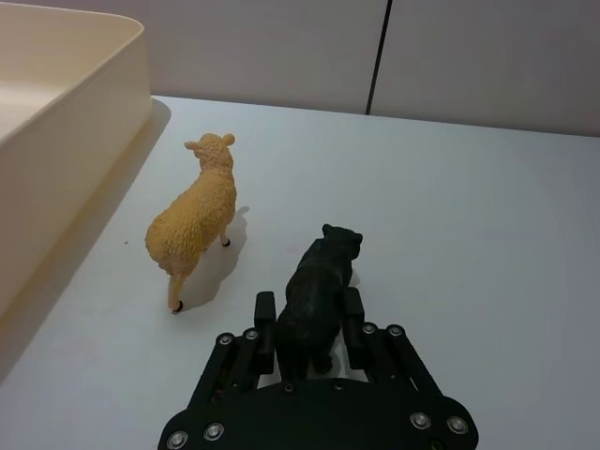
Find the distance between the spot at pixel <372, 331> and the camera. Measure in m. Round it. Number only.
0.15

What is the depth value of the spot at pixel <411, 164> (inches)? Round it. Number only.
14

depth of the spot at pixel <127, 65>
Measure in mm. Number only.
274

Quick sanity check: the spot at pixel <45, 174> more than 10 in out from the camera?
No

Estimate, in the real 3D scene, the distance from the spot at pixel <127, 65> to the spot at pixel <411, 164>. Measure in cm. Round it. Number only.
25

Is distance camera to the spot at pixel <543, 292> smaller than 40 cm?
Yes

